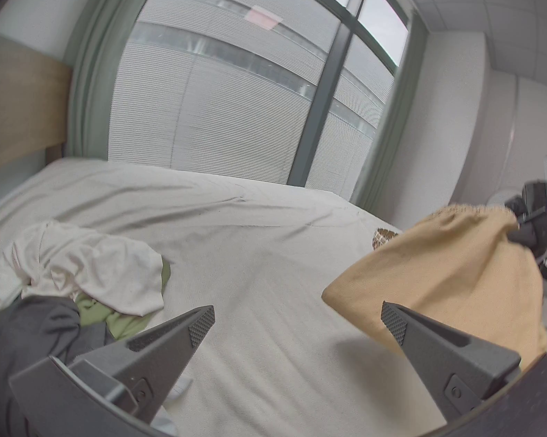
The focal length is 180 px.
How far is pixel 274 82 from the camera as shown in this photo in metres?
1.09

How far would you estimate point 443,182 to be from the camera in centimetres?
130.2

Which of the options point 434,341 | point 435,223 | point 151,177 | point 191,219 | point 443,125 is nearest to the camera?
point 434,341

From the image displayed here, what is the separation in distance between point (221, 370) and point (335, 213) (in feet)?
2.89

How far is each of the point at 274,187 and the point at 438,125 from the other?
1.86m

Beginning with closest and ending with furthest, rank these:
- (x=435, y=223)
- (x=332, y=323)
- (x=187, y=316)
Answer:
(x=187, y=316) < (x=435, y=223) < (x=332, y=323)

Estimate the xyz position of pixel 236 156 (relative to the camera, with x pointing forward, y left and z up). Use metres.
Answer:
(1.214, 0.263, 0.429)

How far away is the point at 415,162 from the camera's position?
151.7 centimetres

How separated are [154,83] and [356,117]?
1.59 m

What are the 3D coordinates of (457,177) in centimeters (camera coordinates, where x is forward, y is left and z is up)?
(118.0, -176.6, 40.4)

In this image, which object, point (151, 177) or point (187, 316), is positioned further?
point (151, 177)

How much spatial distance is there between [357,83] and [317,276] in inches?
67.79

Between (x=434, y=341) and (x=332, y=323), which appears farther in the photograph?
(x=332, y=323)

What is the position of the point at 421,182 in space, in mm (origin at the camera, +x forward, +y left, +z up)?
(1482, -1538, 387)

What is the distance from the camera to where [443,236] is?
0.17 metres

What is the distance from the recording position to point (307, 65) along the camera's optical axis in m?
1.12

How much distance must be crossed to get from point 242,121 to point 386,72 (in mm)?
1643

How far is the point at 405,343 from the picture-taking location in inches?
2.24

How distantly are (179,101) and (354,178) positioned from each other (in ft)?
5.44

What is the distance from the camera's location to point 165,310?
0.23 m

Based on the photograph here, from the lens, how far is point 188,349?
0.07 meters

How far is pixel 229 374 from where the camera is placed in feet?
0.56

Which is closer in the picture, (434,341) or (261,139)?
(434,341)
